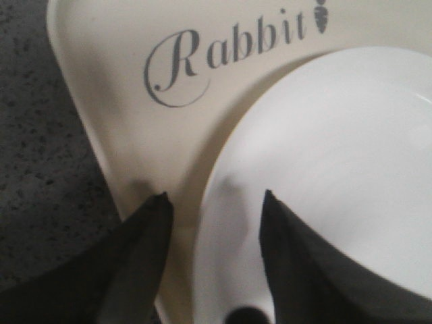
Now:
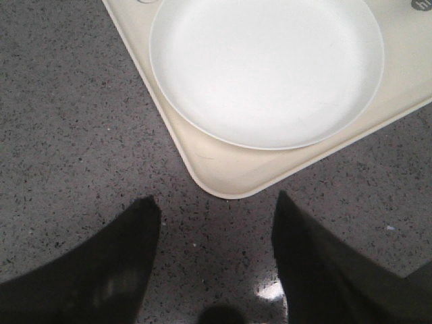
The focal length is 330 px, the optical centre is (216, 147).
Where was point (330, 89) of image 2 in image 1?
out of view
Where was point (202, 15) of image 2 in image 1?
[279, 147]
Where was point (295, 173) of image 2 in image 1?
out of view
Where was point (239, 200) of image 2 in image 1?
out of view
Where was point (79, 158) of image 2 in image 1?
out of view
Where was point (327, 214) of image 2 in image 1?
out of view
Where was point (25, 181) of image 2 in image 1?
out of view
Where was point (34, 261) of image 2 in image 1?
out of view
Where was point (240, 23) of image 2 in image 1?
[344, 173]
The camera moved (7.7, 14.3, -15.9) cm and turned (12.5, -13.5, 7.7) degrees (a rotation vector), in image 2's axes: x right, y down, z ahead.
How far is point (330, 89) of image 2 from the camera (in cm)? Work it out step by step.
In image 1: out of view, so can't triangulate
Depth ≈ 26.8 cm
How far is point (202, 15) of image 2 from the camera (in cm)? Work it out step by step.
In image 1: (279, 147)
Lens distortion: small
Without the rotation = (279, 147) rotated by (-12.5, 13.5, -7.7) degrees = (372, 208)
Disparity in y = 208 − 15 = 193 px
Pixels from centre = 208 − 147 = 61 px
Depth = (focal length × move down − pixels from centre × move ahead) / disparity = (330 × 14.3 − 61 × (-15.9)) / 193 = (4719 − (-969.9)) / 193 = 5688.9 / 193 = 29.5 cm
